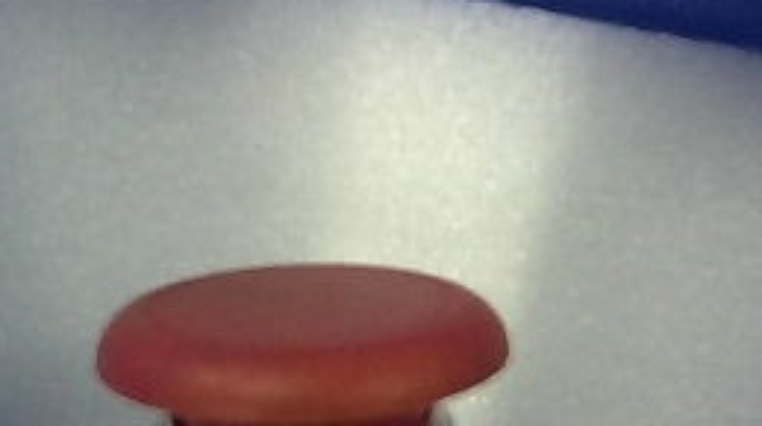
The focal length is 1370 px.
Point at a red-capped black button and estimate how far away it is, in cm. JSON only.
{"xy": [304, 348], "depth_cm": 13.1}
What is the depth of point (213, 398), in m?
0.129
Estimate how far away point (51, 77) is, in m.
0.170
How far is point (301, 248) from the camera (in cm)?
17.4
